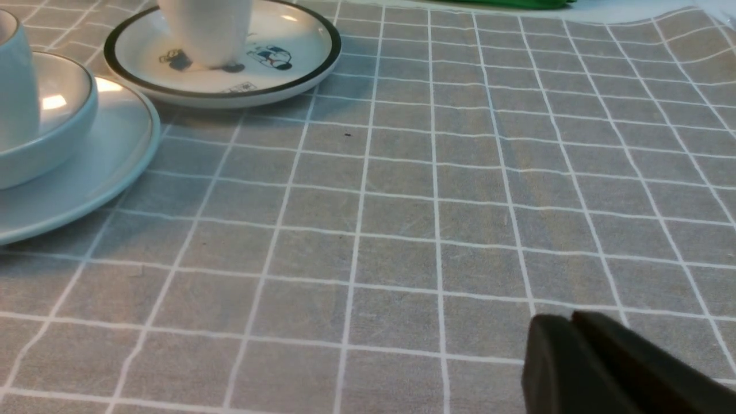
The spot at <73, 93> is 47 millimeters above the work surface.
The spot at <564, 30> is 0 millimeters above the work surface.
